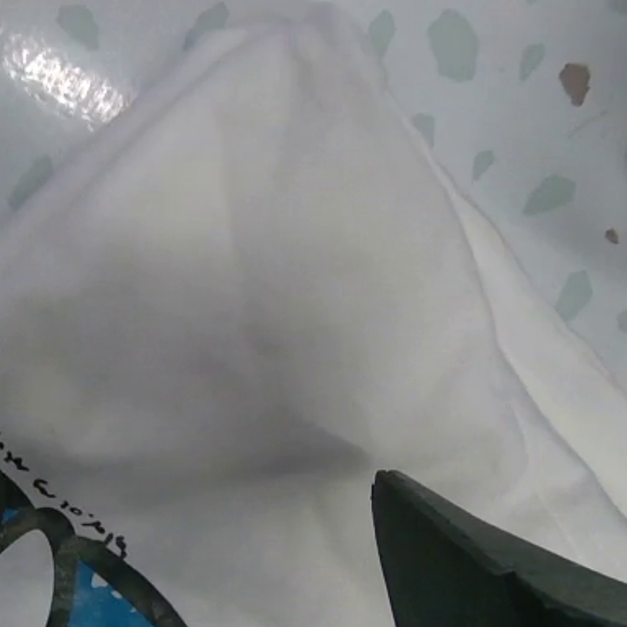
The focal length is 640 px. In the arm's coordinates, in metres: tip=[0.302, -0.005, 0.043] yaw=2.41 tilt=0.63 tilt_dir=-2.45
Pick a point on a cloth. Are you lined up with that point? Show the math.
Cloth: at (249, 308)
Where the gripper would land if lowered straight down: (180, 452)
Gap right in the picture ≈ 0.018 m
Gap up in the picture ≈ 0.039 m
Picture right, in the arm's axes = (cos(yaw), sin(yaw)) = (cos(2.41), sin(2.41)) = (-0.744, 0.668)
Picture up, in the arm's axes = (-sin(yaw), cos(yaw)) = (-0.668, -0.744)
Move = gap right × picture right + gap up × picture up = 0.018 × (-0.744, 0.668) + 0.039 × (-0.668, -0.744) = (-0.039, -0.017) m
Goal = tip + move = (0.302, -0.005) + (-0.039, -0.017) = (0.263, -0.022) m
Distance to move = √((-0.039)² + (-0.017)²) = 0.043 m
Lined up (within 0.02 m)? 0.043 ≥ 0.02, so no
